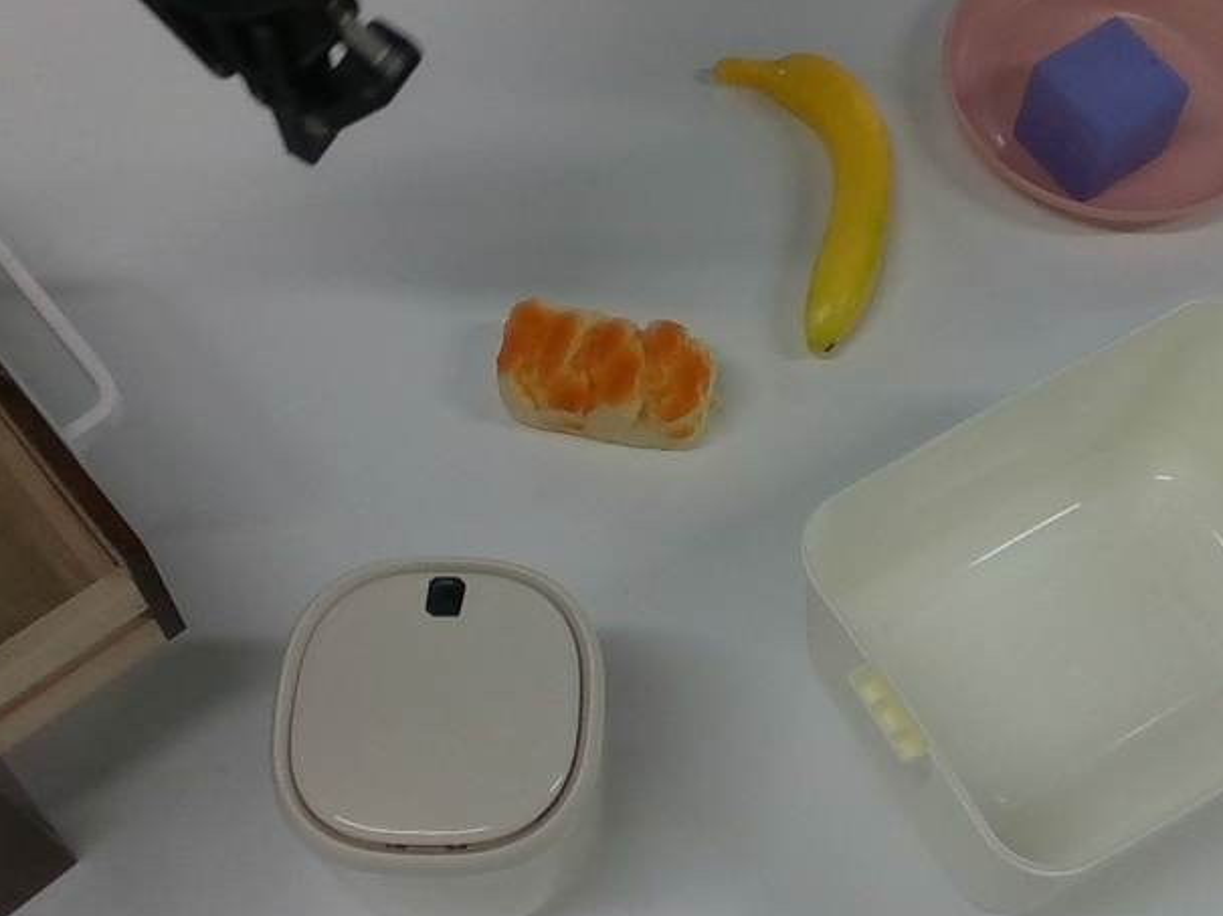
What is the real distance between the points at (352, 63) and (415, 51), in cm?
2.5
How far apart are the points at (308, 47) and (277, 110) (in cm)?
6.8
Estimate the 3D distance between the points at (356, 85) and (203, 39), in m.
0.08
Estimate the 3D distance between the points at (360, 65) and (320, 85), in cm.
4.3
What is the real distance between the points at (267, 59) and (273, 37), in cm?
2.2
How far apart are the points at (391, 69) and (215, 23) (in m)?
0.07
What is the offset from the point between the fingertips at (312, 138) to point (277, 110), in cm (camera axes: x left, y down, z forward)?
0.7, -0.5, -3.3
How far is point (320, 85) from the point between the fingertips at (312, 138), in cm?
5.6
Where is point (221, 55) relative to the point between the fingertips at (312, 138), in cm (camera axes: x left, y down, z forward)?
2.5, -2.3, -5.1
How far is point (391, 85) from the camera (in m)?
0.68
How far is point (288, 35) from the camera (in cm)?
68.2
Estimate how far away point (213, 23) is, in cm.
68.7
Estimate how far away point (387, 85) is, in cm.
68.3
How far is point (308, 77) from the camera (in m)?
0.72
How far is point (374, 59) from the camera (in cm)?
68.2
